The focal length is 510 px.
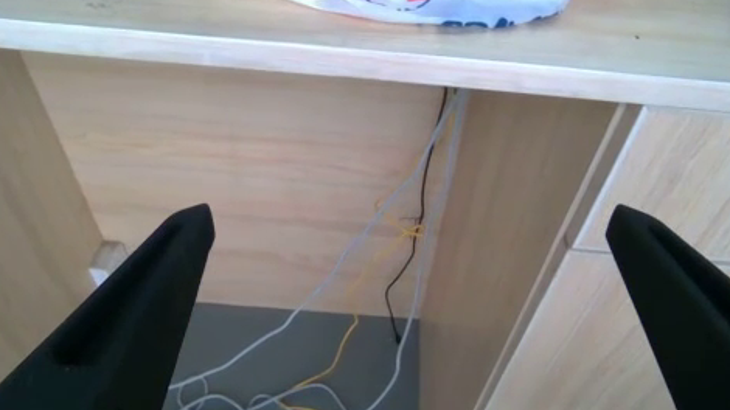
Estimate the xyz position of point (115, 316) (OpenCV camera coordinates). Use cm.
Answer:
(-4.5, 2.0, 9.1)

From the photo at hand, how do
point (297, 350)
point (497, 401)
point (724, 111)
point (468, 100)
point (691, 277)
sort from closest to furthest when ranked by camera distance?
point (691, 277) → point (724, 111) → point (497, 401) → point (468, 100) → point (297, 350)

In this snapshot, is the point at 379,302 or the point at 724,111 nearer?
the point at 724,111

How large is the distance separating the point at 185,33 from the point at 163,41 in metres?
0.013

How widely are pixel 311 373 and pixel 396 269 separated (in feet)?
0.997

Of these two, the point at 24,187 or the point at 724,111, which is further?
the point at 24,187

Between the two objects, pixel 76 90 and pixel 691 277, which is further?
pixel 76 90

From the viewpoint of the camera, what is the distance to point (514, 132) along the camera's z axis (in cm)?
55.5

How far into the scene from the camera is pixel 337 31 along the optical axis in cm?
30.7

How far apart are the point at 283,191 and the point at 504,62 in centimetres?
75.8

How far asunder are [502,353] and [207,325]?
2.868 feet

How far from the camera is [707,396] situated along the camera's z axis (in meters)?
0.089

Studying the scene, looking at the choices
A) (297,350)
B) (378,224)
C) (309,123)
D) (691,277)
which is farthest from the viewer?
(297,350)

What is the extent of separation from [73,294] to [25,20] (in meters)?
0.879

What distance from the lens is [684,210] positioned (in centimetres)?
36.0

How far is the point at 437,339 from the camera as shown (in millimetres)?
936

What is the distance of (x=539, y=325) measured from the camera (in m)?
0.463

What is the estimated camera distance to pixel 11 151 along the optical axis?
84.6 centimetres

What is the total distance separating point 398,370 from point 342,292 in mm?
221

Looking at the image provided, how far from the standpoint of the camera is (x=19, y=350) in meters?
0.873

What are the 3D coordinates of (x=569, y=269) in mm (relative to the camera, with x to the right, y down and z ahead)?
(166, 53, 409)

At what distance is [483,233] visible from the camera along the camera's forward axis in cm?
65.6

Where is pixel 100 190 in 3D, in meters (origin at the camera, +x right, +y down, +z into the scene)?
(-0.535, -0.028, 1.044)
